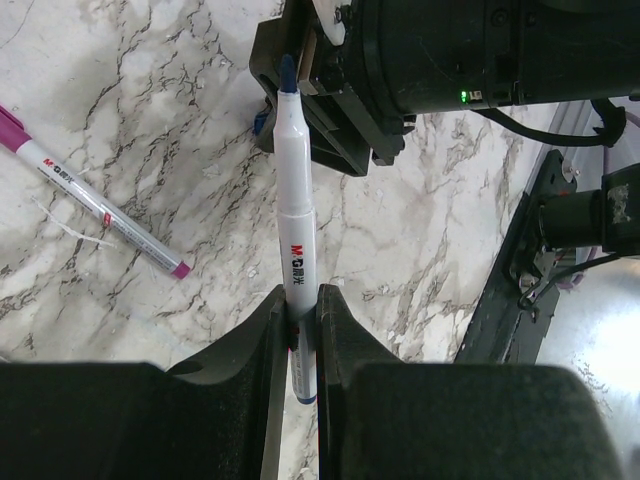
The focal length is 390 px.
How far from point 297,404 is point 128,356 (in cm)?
11.6

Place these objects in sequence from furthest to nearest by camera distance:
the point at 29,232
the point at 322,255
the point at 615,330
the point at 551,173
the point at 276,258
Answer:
the point at 615,330 → the point at 551,173 → the point at 322,255 → the point at 276,258 → the point at 29,232

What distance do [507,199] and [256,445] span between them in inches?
16.92

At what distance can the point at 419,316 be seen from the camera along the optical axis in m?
0.342

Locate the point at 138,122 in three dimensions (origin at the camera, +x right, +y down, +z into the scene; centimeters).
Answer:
(-10.5, -7.0, 22.1)

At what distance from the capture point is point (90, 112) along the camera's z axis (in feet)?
0.682

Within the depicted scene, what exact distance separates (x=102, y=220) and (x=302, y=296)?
14.0 cm

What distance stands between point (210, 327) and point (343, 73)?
0.545ft

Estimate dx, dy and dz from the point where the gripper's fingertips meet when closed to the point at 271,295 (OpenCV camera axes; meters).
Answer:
(-0.010, -0.002, -0.019)

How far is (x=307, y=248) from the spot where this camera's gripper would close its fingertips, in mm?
46

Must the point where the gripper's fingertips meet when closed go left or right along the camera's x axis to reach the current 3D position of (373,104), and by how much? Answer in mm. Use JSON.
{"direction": "right", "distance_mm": 29}

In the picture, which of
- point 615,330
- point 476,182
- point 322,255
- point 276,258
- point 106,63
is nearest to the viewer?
point 106,63

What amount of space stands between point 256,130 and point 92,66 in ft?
0.319

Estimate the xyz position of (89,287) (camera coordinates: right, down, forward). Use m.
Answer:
(-0.123, 0.022, 0.203)

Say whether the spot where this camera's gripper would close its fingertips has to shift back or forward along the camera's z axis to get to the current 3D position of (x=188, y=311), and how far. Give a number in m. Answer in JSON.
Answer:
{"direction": "forward", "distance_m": 0.082}

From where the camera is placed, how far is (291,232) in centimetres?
10.3

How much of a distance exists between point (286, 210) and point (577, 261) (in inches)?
20.06

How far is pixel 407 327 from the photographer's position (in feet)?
1.094

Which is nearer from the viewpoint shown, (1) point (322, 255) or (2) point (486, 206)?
(1) point (322, 255)

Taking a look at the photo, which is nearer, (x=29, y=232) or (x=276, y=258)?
(x=29, y=232)

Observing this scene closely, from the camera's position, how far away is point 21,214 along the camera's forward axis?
189 mm

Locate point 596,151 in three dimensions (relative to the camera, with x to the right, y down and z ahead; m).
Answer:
(0.401, -0.138, 0.570)

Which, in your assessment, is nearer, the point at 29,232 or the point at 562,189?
the point at 29,232

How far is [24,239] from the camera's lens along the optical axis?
0.620 feet

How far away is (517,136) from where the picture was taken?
1.487 feet

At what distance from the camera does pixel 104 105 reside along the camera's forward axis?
0.695ft

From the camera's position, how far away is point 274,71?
0.148 m
